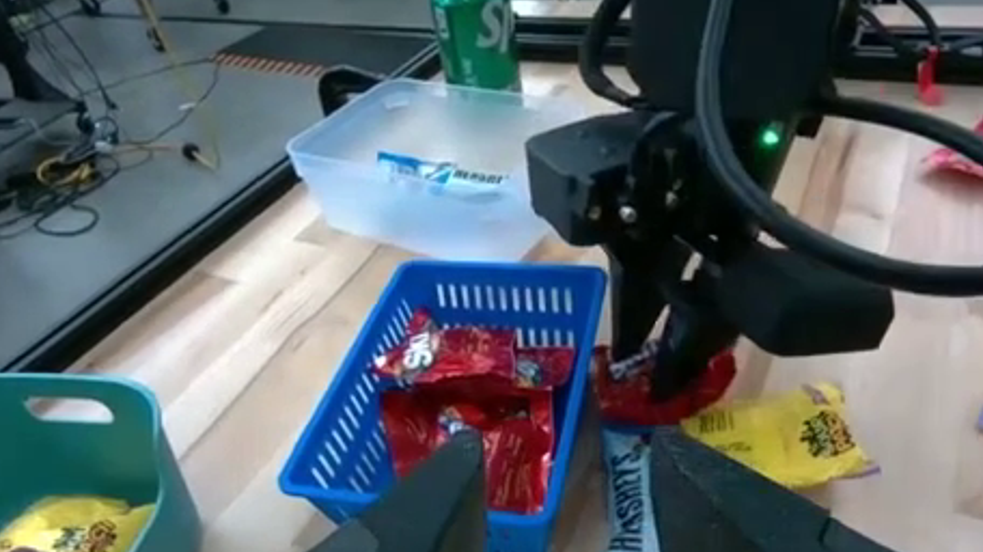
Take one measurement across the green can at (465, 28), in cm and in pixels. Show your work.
Physical size ≈ 6.3 cm
Endpoints: (436, 32), (513, 24)
Size in pixels = √((513 - 436)² + (32 - 24)²) = 77 px
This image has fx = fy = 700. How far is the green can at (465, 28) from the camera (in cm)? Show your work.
Distance = focal length · physical size / size in pixels = 700 · 6.3 / 77 = 57.3 cm
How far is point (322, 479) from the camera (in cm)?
29.8
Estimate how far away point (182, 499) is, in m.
0.303
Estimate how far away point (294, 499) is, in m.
0.342
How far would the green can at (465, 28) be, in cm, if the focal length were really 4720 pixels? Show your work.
Distance = focal length · physical size / size in pixels = 4720 · 6.3 / 77 = 386.2 cm
